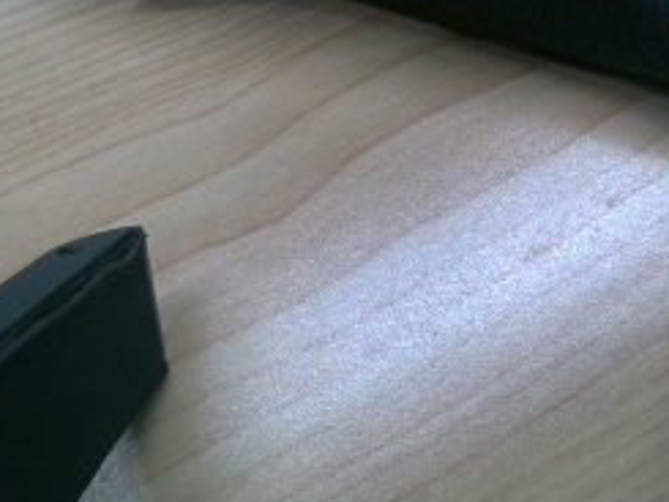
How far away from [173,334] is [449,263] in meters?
0.049

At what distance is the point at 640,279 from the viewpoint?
0.099 metres

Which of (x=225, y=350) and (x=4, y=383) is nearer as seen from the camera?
(x=4, y=383)

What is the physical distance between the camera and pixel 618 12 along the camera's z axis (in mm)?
101

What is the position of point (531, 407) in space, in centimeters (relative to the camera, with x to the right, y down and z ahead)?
(3.2, 2.6, 9.3)

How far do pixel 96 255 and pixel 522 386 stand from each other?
6.6 cm

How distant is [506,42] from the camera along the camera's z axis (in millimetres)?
121

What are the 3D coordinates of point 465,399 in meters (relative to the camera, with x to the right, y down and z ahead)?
(0.022, 0.024, 0.095)

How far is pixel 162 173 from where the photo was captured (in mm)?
116

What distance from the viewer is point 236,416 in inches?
3.84

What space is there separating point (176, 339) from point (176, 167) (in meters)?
0.033

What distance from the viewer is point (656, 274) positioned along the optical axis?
99 millimetres

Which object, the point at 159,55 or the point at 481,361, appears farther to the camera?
the point at 159,55

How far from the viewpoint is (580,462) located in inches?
3.51

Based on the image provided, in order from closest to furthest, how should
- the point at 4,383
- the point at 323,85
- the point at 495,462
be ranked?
the point at 4,383
the point at 495,462
the point at 323,85

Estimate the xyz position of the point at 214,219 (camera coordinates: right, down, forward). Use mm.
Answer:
(-21, -6, 111)

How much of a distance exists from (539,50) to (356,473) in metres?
0.090

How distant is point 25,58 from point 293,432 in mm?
94

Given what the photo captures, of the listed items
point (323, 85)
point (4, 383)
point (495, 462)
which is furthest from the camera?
point (323, 85)

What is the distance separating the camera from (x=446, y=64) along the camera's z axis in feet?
0.394

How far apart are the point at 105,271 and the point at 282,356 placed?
1.40 inches

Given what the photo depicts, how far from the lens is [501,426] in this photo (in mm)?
92

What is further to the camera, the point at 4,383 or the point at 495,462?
the point at 495,462
